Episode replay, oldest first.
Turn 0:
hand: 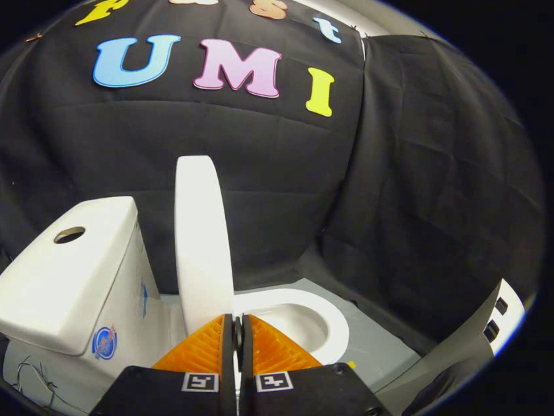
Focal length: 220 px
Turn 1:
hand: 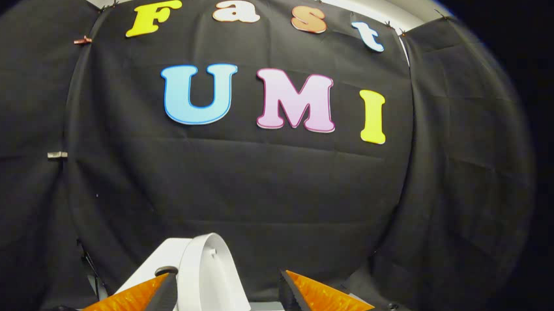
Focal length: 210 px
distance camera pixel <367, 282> About 1033 millimetres from the camera.
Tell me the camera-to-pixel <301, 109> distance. I'd say 908 millimetres.
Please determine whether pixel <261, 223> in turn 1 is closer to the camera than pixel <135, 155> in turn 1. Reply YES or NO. NO
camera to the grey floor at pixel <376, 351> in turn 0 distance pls The depth is 696 millimetres.
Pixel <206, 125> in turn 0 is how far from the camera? It's 698 millimetres away.
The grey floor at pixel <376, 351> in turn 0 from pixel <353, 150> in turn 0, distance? Around 1175 millimetres, point to point.
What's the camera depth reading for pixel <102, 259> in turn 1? Somewhere near 676 millimetres.
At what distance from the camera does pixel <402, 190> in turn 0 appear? Roughly 959 millimetres.
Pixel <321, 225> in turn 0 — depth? Pixel <321, 225> in turn 0 sits about 1219 millimetres away.
